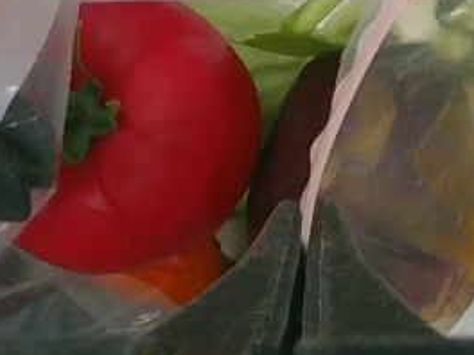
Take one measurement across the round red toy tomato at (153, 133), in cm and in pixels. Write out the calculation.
True size ≈ 7.1 cm
Opposite edges: (116, 271), (188, 9)
Size in the image = √((188 − 116)² + (271 − 9)²) = 272 px
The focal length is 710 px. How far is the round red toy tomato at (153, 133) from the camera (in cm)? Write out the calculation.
Distance = focal length × true size / size in the image = 710 × 7.1 / 272 = 18.5 cm
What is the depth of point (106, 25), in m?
0.177
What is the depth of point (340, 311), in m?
0.087
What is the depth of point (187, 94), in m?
0.176
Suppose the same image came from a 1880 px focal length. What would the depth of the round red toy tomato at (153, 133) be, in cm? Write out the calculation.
Distance = focal length × true size / size in the image = 1880 × 7.1 / 272 = 49.1 cm
